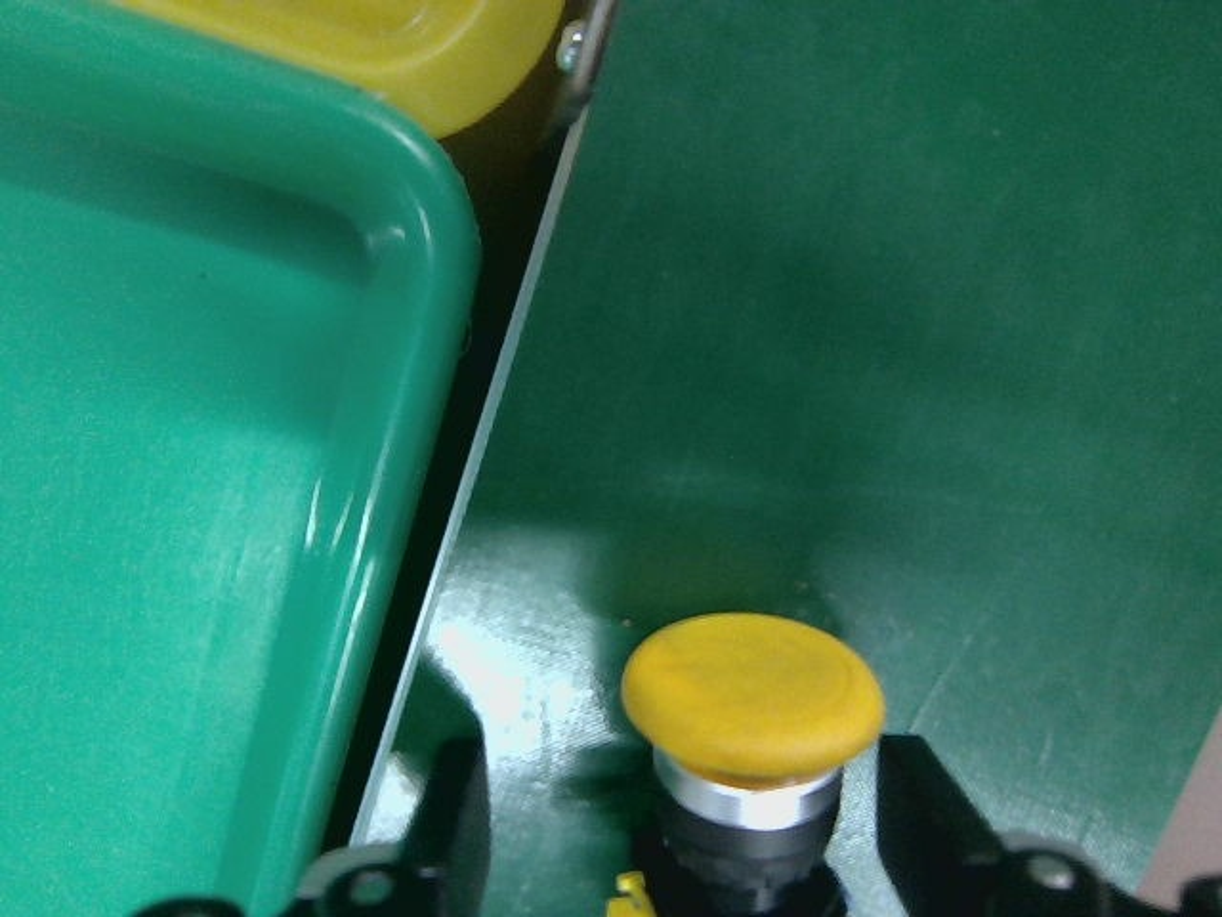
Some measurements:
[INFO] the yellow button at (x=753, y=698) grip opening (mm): 40
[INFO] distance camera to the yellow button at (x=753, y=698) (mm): 132
